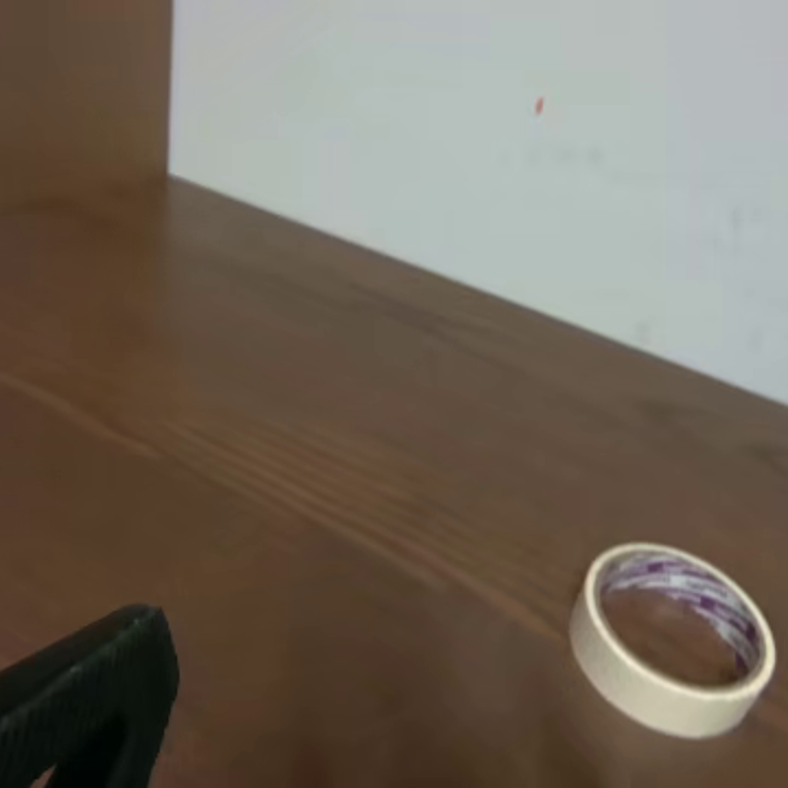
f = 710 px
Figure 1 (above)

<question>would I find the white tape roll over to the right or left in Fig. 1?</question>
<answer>right</answer>
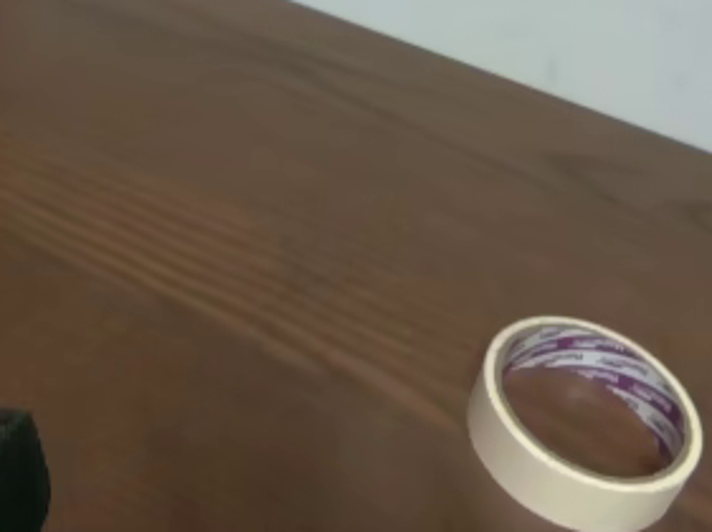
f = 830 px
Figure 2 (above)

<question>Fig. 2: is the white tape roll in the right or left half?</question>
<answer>right</answer>
